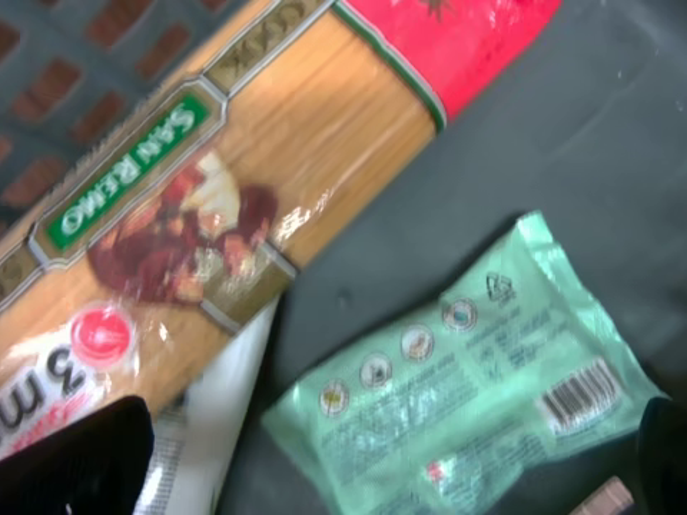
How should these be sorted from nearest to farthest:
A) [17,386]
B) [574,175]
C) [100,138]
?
[17,386], [574,175], [100,138]

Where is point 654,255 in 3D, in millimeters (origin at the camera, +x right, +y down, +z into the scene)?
(122, -1, 170)

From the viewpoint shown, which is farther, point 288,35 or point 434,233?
point 434,233

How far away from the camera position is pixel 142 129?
0.167 m

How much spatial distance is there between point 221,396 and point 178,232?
64 millimetres

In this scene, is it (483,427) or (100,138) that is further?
(100,138)

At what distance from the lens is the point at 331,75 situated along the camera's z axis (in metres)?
0.164

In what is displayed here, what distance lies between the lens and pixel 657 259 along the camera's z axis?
0.170m

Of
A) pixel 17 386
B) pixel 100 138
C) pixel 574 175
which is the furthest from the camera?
pixel 100 138

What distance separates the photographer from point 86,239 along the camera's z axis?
0.160m

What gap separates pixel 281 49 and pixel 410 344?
0.117 m

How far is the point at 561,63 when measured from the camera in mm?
181

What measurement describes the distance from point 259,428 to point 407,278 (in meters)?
0.090

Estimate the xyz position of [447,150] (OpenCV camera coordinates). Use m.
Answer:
(0.043, -0.044, 0.190)

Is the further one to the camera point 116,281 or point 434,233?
point 434,233

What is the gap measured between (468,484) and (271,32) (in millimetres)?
176

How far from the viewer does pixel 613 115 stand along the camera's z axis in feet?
0.579

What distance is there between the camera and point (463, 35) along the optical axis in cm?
16.7

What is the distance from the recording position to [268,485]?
201 millimetres

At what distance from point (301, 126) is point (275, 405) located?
0.372 feet

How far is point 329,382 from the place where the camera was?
0.611ft

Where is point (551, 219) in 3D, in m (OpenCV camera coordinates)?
(0.084, -0.015, 0.180)

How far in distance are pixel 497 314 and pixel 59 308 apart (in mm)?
147
